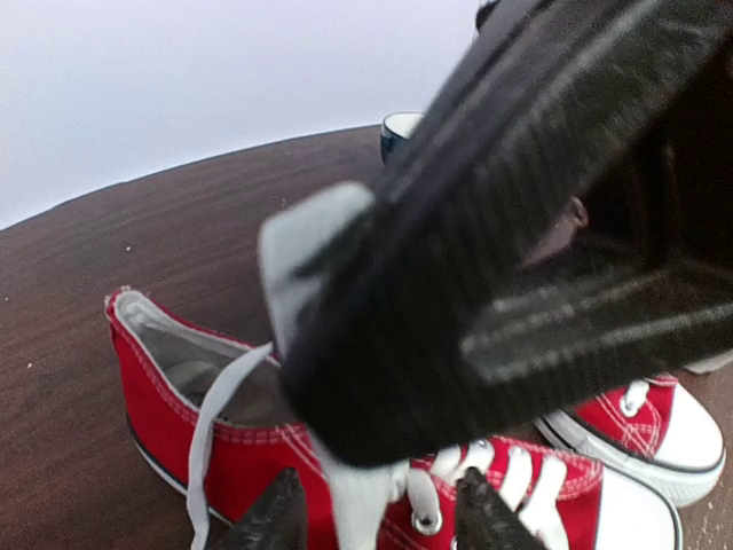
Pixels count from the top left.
### Sweeping the dark cup closer to the white rubber toe cap near (637, 520): fingers go on which side of the dark cup, left or right, in the camera view?
Left.

### If a finger tracing straight across the picture must touch the dark cup before the shoe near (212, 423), does it start from the right or left?
Right.

### Should a hand pushing the shoe toward the gripper rest on its left side, camera's view?
Yes.

### If a loop walks image rows from top to bottom, which of the dark cup or the white rubber toe cap near (637, 520) does it hit first?
The dark cup.

### With col = int(2 * x / width), which index would the white rubber toe cap near (637, 520) get, column 1 or column 0?
Column 1.

